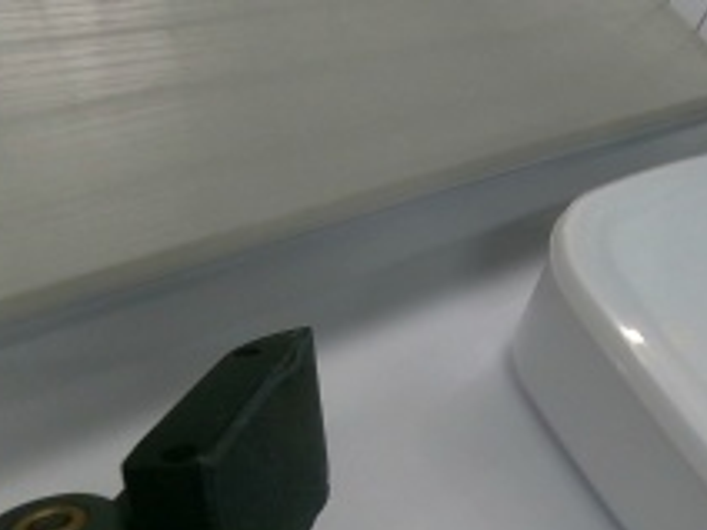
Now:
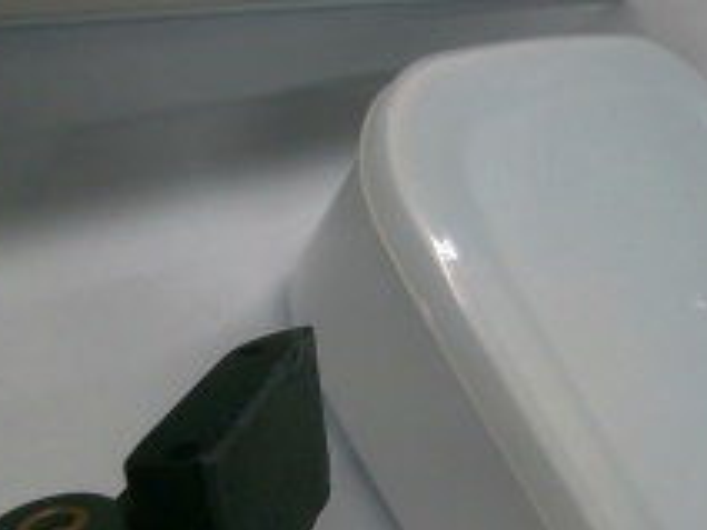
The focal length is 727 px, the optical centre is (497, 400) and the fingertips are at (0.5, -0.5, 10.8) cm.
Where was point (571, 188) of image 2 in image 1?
[690, 255]
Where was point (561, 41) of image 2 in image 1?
[677, 164]
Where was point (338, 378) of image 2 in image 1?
[548, 403]
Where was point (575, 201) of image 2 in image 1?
[693, 264]
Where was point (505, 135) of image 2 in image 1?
[640, 228]
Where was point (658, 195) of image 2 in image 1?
out of view
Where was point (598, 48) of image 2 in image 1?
[704, 164]
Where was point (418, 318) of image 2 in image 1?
[603, 355]
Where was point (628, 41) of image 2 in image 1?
out of view
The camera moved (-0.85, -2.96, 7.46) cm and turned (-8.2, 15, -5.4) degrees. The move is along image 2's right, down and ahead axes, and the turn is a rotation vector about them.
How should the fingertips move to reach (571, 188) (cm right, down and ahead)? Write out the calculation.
Match in image 1: (690, 255)
Lens distortion: small
Corrected for the turn = (690, 255) rotated by (8.2, -15, 5.4) degrees = (516, 160)
Disparity in x = 516 - 571 = -55 px
Pixels from centre = 516 - 497 = 19 px
Depth = (focal length * move right - pixels from centre * move ahead) / disparity = (727 * (-0.85) - 19 * 7.46) / (-55) = (-617.95 - 141.74) / (-55) = -759.69 / (-55) = 13.8 cm
Right of the camera = (x - centre x) * depth / focal length = (571 - 497) * 13.8 / 727 = 1.4 cm
Down from the camera = (y - centre y) * depth / focal length = (188 - 400) * 13.8 / 727 = -4.0 cm
From the fingertips = (right, down, depth) - fingertips = (1.4, -4.0, 13.8) - (0.5, -0.5, 10.8) = (0.9, -3.5, 3.0) cm
Between the fingers? no
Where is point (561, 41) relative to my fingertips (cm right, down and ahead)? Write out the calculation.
Match in image 1: (677, 164)
Lens distortion: small
Corrected for the turn = (677, 164) rotated by (8.2, -15, 5.4) degrees = (514, 63)
Disparity in x = 514 - 561 = -47 px
Pixels from centre = 514 - 497 = 17 px
Depth = (focal length * move right - pixels from centre * move ahead) / disparity = (727 * (-0.85) - 17 * 7.46) / (-47) = (-617.95 - 126.82) / (-47) = -744.77 / (-47) = 15.8 cm
Right of the camera = (x - centre x) * depth / focal length = (561 - 497) * 15.8 / 727 = 1.4 cm
Down from the camera = (y - centre y) * depth / focal length = (41 - 400) * 15.8 / 727 = -7.8 cm
From the fingertips = (right, down, depth) - fingertips = (1.4, -7.8, 15.8) - (0.5, -0.5, 10.8) = (0.9, -7.3, 5.0) cm
Between the fingers? no
